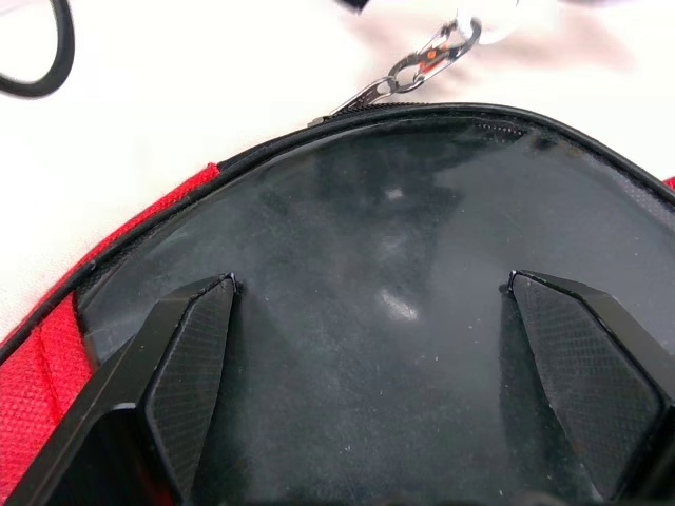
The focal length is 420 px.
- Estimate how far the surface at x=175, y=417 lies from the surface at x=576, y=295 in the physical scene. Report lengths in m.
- The distance is about 0.074m.
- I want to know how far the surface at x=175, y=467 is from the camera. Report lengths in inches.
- 2.6in or so.
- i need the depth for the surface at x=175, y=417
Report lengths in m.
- Roughly 0.066m from the viewpoint.
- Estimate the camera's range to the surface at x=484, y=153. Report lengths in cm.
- 12.0cm.
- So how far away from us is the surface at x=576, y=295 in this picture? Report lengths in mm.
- Close to 77mm.
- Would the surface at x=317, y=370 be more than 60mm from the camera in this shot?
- yes
